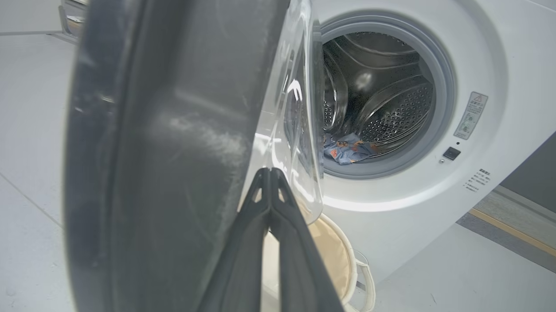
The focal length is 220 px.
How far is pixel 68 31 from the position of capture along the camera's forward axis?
151.7 cm

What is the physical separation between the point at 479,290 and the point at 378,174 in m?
0.767

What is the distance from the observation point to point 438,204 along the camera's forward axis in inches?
18.12

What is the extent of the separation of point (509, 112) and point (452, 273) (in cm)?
77.1

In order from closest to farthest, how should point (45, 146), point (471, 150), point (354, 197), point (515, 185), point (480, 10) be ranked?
point (480, 10), point (471, 150), point (354, 197), point (45, 146), point (515, 185)

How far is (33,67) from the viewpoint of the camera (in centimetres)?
112.6

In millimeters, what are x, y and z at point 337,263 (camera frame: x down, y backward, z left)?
(260, -531, -143)

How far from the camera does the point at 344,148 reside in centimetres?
58.9

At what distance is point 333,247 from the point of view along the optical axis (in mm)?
568

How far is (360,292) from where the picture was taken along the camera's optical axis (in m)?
0.660

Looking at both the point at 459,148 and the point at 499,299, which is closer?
the point at 459,148

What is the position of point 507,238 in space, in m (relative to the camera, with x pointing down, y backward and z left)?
(0.424, -1.070, -1.170)

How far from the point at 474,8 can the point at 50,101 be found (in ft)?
4.940

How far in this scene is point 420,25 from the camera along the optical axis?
1.143 ft

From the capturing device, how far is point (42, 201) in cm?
61.0

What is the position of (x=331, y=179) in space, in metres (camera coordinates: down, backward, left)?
(0.062, -0.564, -0.137)

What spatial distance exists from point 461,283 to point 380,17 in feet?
3.244

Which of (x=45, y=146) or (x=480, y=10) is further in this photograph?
(x=45, y=146)

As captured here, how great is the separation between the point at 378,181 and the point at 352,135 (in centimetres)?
15.1

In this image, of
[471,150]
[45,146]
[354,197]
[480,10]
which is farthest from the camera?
[45,146]

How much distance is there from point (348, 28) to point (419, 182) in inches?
13.88

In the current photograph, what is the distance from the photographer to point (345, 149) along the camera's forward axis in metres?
0.587
